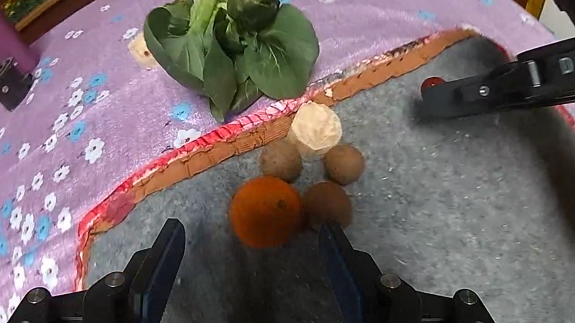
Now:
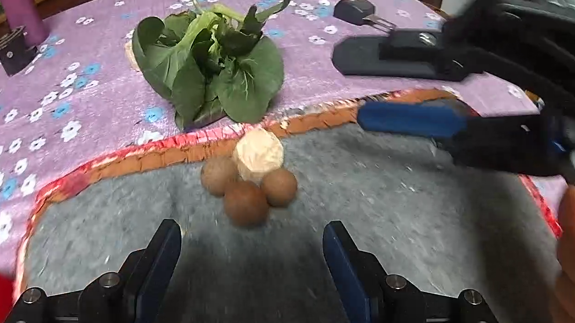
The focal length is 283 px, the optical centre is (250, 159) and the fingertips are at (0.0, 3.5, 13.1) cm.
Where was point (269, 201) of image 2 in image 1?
[336, 180]
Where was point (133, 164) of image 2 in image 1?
[179, 170]
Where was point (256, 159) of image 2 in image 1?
[316, 136]
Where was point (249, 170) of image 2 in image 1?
[311, 149]
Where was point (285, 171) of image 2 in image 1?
[344, 143]
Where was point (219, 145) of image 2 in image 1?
[267, 128]
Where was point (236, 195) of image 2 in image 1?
[302, 179]
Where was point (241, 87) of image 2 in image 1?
[271, 61]
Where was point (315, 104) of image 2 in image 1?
[352, 65]
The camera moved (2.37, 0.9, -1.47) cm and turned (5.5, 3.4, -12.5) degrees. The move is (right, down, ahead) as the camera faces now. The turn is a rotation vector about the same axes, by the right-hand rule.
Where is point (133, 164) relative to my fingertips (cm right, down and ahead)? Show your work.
Same point in image 1: (179, 170)
Lens distortion: too large to triangulate
Depth ≈ 17.9 cm
Right of the camera ≈ -7.9 cm
Down from the camera ≈ 0.3 cm
From the fingertips = (right, down, depth) - fingertips = (-7.9, 0.3, 17.9) - (0.0, 3.5, 13.1) = (-7.9, -3.2, 4.8) cm
Would the fingertips close on that exact spot? no
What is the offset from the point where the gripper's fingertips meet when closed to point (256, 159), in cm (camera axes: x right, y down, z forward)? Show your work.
Same point in image 1: (316, 136)
Lens distortion: small
Corrected for the turn = (316, 136) rotated by (-5.5, -3.4, 12.5) degrees = (299, 176)
Disparity in x = 299 - 256 = 43 px
Pixels from centre = 299 - 250 = 49 px
Depth = (focal length × move right - pixels from centre × move ahead) / disparity = (283 × 2.37 - 49 × (-1.47)) / 43 = (670.71 - (-72.03)) / 43 = 742.74 / 43 = 17.3 cm
Right of the camera = (x - centre x) × depth / focal length = (256 - 250) × 17.3 / 283 = 0.4 cm
Down from the camera = (y - centre y) × depth / focal length = (159 - 159) × 17.3 / 283 = 0.0 cm
From the fingertips = (right, down, depth) - fingertips = (0.4, 0.0, 17.3) - (0.0, 3.5, 13.1) = (0.4, -3.5, 4.2) cm
Would the fingertips close on that exact spot? no
